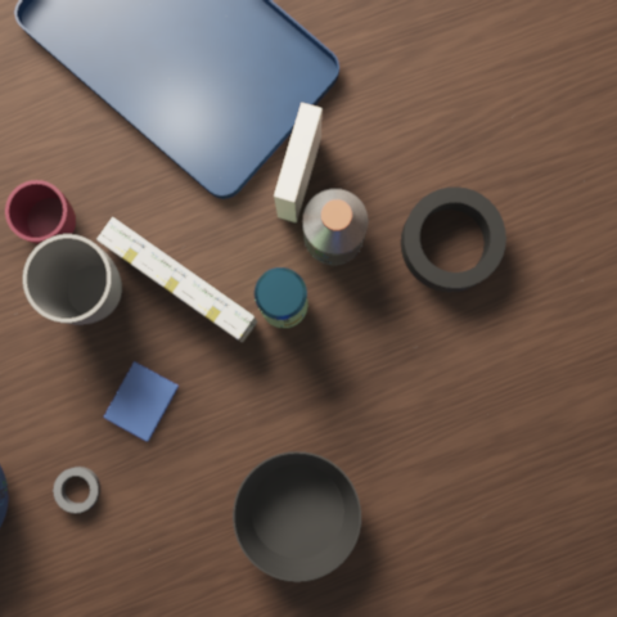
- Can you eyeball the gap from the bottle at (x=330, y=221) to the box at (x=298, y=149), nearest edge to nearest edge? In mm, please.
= 11
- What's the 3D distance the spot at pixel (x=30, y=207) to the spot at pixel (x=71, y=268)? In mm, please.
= 87
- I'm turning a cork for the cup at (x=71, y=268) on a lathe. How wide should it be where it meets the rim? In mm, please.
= 81
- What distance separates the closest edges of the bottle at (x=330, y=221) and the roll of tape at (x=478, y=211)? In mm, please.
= 41
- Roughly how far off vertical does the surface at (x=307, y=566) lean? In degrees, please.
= 16
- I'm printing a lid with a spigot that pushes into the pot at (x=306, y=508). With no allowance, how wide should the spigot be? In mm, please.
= 131
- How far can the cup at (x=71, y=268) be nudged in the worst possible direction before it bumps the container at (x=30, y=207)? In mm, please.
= 19
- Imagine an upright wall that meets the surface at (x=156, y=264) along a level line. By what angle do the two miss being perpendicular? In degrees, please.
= 0
